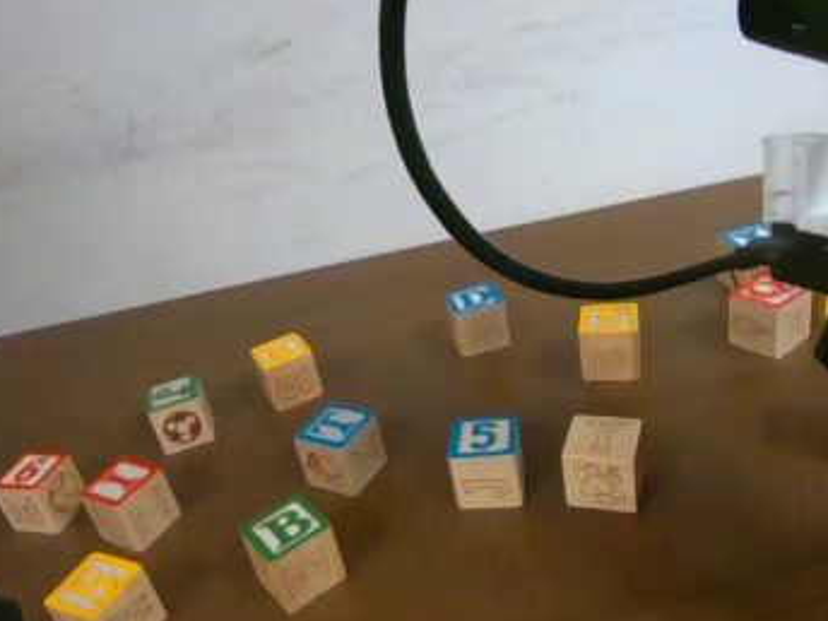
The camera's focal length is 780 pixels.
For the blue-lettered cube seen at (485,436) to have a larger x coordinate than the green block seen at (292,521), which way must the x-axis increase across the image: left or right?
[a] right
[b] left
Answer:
[a]
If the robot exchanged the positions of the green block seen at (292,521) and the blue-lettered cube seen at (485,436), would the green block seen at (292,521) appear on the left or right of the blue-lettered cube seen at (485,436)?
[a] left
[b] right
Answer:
[b]
